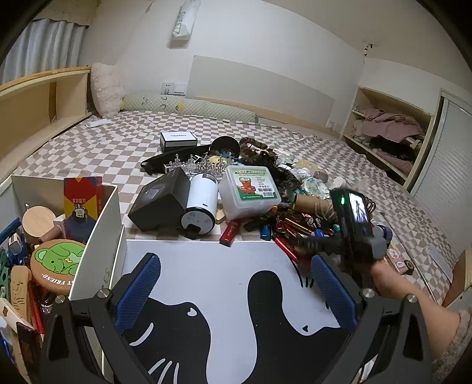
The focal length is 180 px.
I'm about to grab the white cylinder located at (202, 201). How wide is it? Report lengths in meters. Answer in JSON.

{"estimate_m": 0.05}

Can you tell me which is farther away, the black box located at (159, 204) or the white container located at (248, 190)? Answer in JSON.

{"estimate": "white container"}

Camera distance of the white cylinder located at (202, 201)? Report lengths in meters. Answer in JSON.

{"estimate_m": 0.31}

